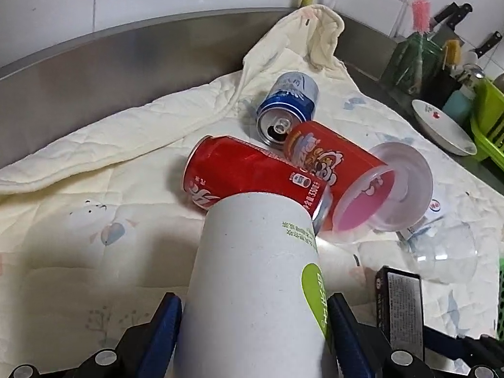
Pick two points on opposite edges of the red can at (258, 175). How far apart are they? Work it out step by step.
True size ~ 10.2 cm
Endpoints: (184, 174), (316, 176)
Apparent size = sqrt((316 - 184)**2 + (176 - 174)**2) = 132 px
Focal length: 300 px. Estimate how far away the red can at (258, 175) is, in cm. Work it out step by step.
Distance = focal length * true size / apparent size = 300 * 10.2 / 132 = 23.2 cm
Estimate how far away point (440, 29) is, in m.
0.64
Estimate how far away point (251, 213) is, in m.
0.12
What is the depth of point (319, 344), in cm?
9.4
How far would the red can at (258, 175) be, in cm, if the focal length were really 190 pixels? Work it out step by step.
Distance = focal length * true size / apparent size = 190 * 10.2 / 132 = 14.7 cm
